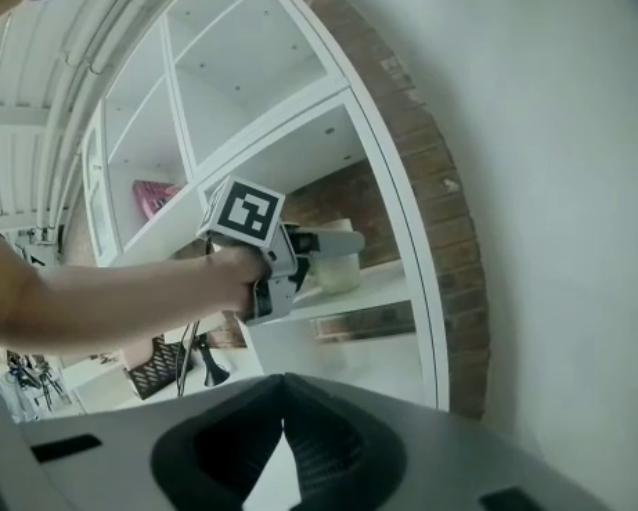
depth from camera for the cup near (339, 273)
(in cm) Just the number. 28
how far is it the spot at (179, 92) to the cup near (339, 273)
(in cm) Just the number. 47
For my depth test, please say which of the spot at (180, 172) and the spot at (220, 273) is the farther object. spot at (180, 172)
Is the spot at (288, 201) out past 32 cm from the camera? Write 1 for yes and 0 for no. 1
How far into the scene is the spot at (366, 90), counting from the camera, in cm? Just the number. 22
